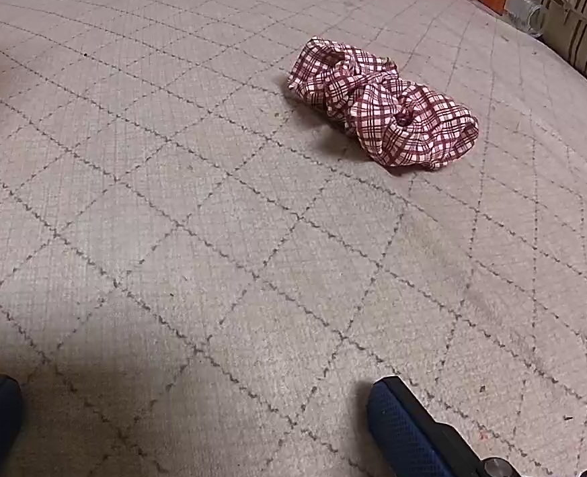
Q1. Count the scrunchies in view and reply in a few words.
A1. Just one scrunchie.

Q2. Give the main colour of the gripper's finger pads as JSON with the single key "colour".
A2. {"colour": "blue"}

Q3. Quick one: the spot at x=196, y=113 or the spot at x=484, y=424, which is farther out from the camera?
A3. The spot at x=196, y=113

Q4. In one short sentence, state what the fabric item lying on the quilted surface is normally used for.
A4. It is normally used for tying back hair.

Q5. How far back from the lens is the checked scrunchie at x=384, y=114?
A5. 16.6 cm

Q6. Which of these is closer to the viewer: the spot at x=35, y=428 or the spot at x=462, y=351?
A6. The spot at x=35, y=428

